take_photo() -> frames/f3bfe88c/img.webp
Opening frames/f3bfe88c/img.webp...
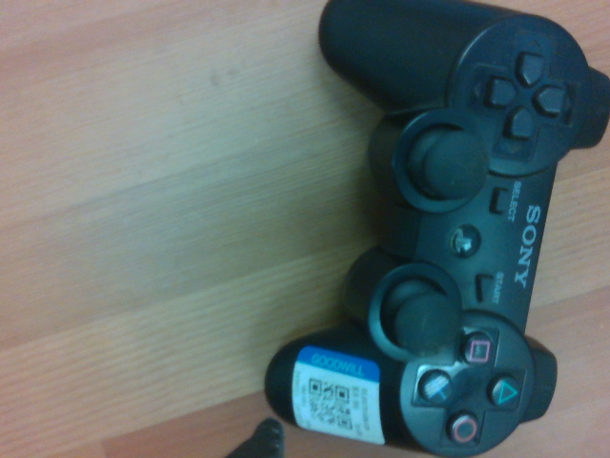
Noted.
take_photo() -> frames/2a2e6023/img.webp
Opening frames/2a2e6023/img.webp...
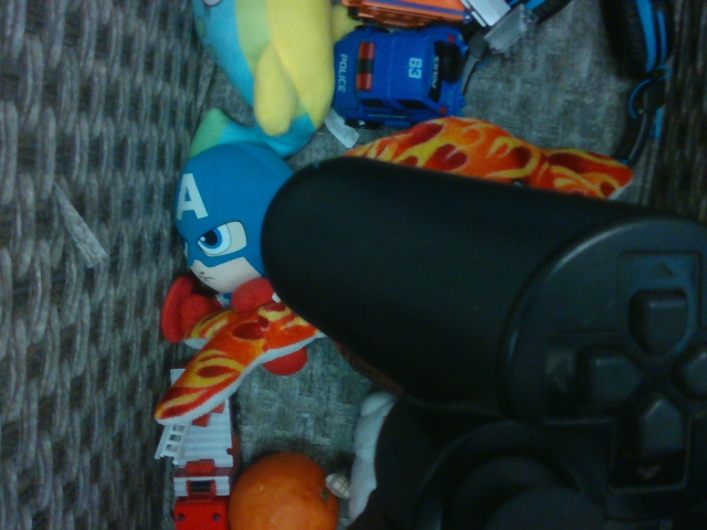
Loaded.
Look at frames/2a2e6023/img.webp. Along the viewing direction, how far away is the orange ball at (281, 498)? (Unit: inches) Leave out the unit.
16.4
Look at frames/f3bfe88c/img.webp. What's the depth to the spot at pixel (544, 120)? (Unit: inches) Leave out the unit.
6.0
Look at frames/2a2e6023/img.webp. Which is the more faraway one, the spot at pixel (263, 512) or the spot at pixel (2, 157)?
spot at pixel (263, 512)
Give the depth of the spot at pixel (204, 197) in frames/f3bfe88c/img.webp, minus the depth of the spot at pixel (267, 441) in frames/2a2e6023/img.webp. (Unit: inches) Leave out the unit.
-10.7
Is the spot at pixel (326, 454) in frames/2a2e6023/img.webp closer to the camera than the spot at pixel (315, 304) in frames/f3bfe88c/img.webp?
no
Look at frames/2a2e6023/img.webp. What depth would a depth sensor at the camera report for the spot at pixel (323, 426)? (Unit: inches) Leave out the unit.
18.2
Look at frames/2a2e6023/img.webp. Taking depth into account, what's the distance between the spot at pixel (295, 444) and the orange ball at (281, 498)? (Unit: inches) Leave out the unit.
2.1
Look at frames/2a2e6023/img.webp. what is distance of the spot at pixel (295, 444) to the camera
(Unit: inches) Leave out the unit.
18.3
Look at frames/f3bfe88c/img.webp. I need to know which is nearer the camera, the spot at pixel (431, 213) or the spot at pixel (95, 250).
spot at pixel (431, 213)
